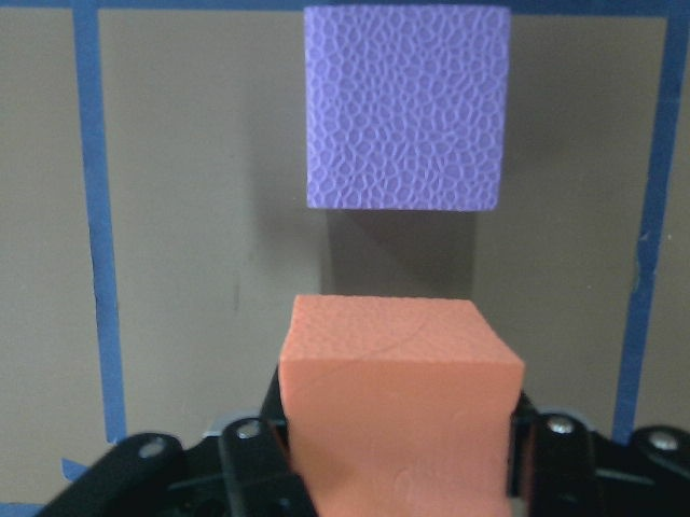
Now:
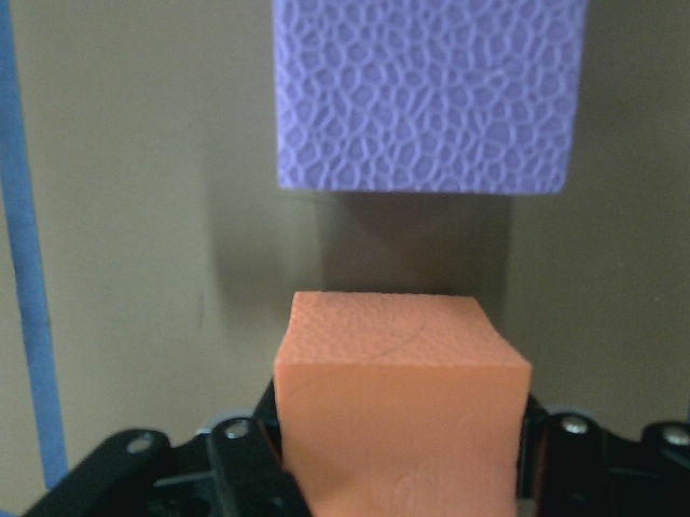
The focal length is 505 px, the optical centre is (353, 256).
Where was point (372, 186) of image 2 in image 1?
[369, 206]
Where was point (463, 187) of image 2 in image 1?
[429, 207]
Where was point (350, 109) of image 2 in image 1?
[355, 156]
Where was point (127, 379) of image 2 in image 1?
[177, 352]
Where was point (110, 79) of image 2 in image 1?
[172, 121]
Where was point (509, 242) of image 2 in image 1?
[474, 246]
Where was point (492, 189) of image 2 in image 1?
[449, 207]
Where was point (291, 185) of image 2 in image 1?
[316, 205]
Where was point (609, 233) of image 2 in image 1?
[550, 239]
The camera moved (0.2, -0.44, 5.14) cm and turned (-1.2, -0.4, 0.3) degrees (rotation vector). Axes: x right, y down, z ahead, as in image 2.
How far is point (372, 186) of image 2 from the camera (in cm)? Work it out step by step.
Same point in image 1: (369, 206)
Lens distortion: small
Corrected for the turn = (369, 206) rotated by (1.2, 0.4, -0.3) degrees = (372, 195)
Disparity in y = 195 - 186 = 9 px, too small to triangulate
Estimated depth ≈ 10.1 cm
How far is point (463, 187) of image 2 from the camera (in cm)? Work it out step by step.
Same point in image 1: (429, 207)
Lens distortion: small
Corrected for the turn = (429, 207) rotated by (1.2, 0.4, -0.3) degrees = (432, 196)
Disparity in x = 432 - 463 = -31 px
Pixels from centre = 432 - 353 = 79 px
Depth = (focal length × move right - pixels from centre × move ahead) / disparity = (505 × 0.2 - 79 × 5.14) / (-31) = (101 - 406.06) / (-31) = -305.06 / (-31) = 9.8 cm
